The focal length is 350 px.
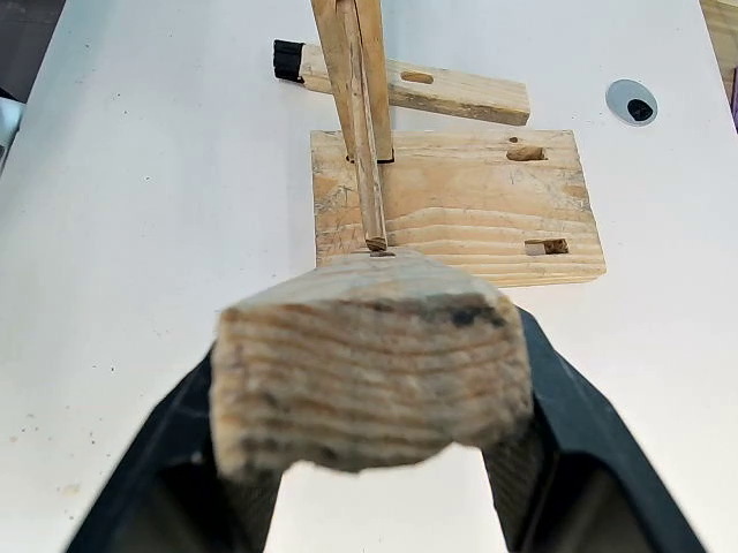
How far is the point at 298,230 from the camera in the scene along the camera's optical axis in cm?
29.2

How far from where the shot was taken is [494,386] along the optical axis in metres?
0.058

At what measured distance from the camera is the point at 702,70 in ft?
1.288

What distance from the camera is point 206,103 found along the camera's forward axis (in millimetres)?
311

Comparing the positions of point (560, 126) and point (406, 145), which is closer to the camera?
point (406, 145)

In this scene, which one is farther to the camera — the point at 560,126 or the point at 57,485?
the point at 560,126

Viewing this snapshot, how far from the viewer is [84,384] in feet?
0.817

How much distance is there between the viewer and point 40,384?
24.6 centimetres

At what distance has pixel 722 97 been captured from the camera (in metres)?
0.386

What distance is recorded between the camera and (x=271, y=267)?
0.928 feet

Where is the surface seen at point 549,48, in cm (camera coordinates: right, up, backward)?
(18.5, 25.6, -37.1)

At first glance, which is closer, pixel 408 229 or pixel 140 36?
pixel 408 229

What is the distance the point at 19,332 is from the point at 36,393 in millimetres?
47

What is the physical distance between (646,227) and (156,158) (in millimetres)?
444

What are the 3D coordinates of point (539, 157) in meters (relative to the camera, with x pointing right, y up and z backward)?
(0.123, 0.100, -0.265)

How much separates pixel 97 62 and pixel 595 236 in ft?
1.460

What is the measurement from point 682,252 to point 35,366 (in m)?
0.546

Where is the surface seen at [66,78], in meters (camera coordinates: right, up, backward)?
(-0.273, 0.186, -0.304)

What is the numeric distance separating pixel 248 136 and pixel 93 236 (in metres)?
0.147

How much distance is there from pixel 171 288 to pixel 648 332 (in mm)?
399

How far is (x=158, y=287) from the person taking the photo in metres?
0.270
